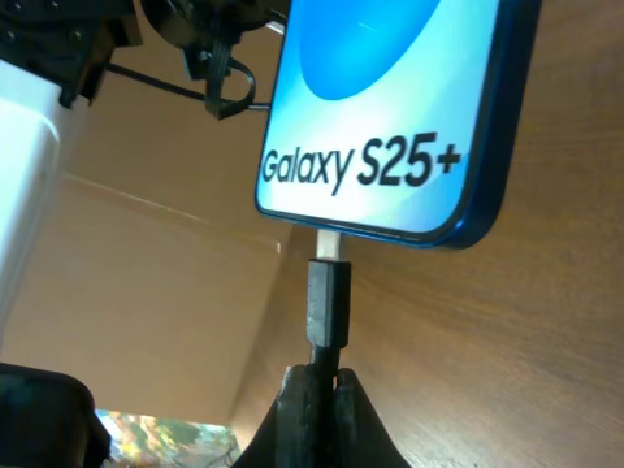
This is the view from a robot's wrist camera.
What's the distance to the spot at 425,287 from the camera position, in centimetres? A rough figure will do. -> 46
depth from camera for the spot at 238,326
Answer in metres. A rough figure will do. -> 0.89
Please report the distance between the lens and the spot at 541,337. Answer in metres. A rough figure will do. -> 0.32
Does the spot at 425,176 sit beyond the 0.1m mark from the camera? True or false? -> false
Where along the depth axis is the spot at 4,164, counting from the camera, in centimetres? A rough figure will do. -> 19
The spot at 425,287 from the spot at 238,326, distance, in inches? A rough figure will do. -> 21
